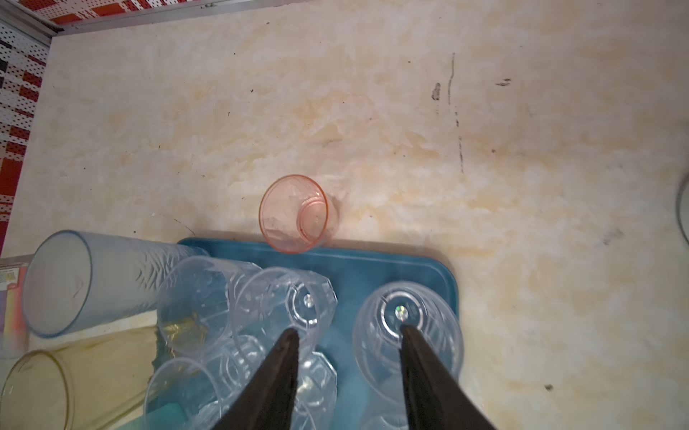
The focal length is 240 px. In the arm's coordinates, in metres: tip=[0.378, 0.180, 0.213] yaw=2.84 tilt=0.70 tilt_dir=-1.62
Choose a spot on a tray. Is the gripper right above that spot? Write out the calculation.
Tray: pixel (357, 271)
Going straight down, the gripper lands at: (381, 295)
Error right in the image: about -0.029 m
Error up in the image: about 0.026 m
Image right, in the arm's axes = (cos(yaw), sin(yaw)) = (cos(2.84), sin(2.84)) = (-0.955, 0.297)
Image up, in the arm's axes = (-sin(yaw), cos(yaw)) = (-0.297, -0.955)
Move = error right * image right + error up * image up = -0.029 * (-0.955, 0.297) + 0.026 * (-0.297, -0.955) = (0.020, -0.033) m
New position = tip + move = (0.378, 0.180) + (0.020, -0.033) = (0.398, 0.147) m
Length of the move = sqrt(0.020^2 + (-0.033)^2) = 0.039 m
Lined up (within 0.02 m)? 0.039 >= 0.02, so no
